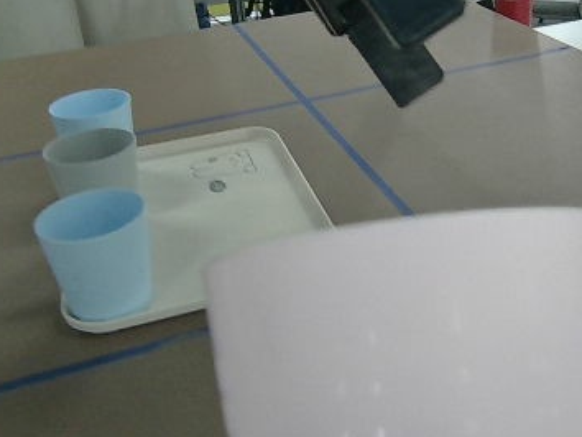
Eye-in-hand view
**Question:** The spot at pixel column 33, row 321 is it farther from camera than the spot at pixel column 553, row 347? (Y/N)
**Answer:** Y

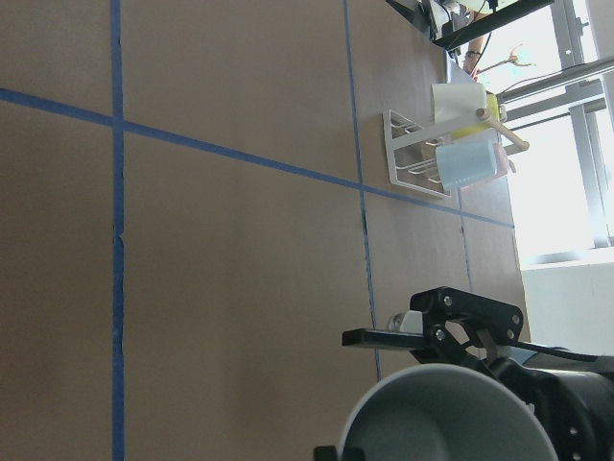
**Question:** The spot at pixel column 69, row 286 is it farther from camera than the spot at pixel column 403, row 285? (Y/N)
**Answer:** N

